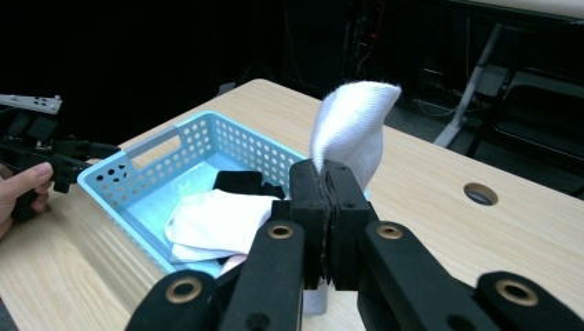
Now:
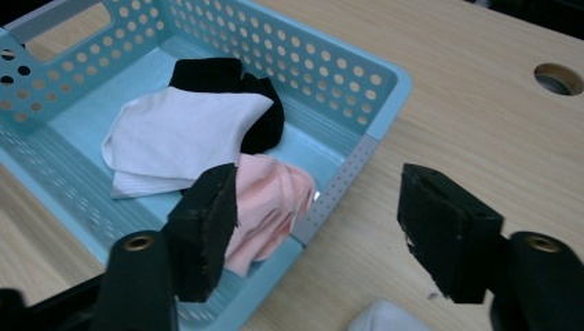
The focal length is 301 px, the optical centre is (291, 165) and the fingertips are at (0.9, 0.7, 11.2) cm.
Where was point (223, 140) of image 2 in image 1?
[251, 225]
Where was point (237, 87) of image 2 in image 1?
[259, 191]
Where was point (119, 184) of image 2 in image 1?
[176, 252]
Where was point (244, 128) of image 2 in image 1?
[265, 218]
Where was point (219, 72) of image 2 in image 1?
[248, 180]
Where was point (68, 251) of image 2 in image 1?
[136, 298]
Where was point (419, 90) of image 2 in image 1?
[384, 198]
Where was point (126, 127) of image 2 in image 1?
[184, 214]
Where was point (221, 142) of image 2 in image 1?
[249, 227]
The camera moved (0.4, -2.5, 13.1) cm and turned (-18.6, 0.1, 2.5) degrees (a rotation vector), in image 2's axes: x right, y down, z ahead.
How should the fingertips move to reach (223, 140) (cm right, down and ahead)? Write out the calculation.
In image 1: (251, 225)
Lens distortion: small
Without the rotation = (251, 225) rotated by (18.6, -0.1, -2.5) degrees = (251, 128)
Shift in x = 251 - 223 = 28 px
Pixels from centre = 251 - 291 = -40 px
Depth = (focal length * move right - pixels from centre * move ahead) / shift = (301 * 0.4 - (-40) * 13.1) / 28 = (120.4 - (-524)) / 28 = 644.4 / 28 = 23.0 cm
Right of the camera = (x - centre x) * depth / focal length = (223 - 291) * 23.0 / 301 = -5.2 cm
Down from the camera = (y - centre y) * depth / focal length = (140 - 165) * 23.0 / 301 = -1.9 cm
Offset = (right, down, depth) - fingertips = (-5.2, -1.9, 23.0) - (0.9, 0.7, 11.2) = (-6.1, -2.6, 11.8) cm
Would the fingertips close on that exact spot? no
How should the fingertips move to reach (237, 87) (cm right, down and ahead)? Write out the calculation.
In image 1: (259, 191)
Lens distortion: small
Without the rotation = (259, 191) rotated by (18.6, -0.1, -2.5) degrees = (257, 93)
Shift in x = 257 - 237 = 20 px
Pixels from centre = 257 - 291 = -34 px
Depth = (focal length * move right - pixels from centre * move ahead) / shift = (301 * 0.4 - (-34) * 13.1) / 20 = (120.4 - (-445.4)) / 20 = 565.8 / 20 = 28.3 cm
Right of the camera = (x - centre x) * depth / focal length = (237 - 291) * 28.3 / 301 = -5.1 cm
Down from the camera = (y - centre y) * depth / focal length = (87 - 165) * 28.3 / 301 = -7.3 cm
Offset = (right, down, depth) - fingertips = (-5.1, -7.3, 28.3) - (0.9, 0.7, 11.2) = (-6.0, -8.0, 17.1) cm
Would the fingertips close on that exact spot? no
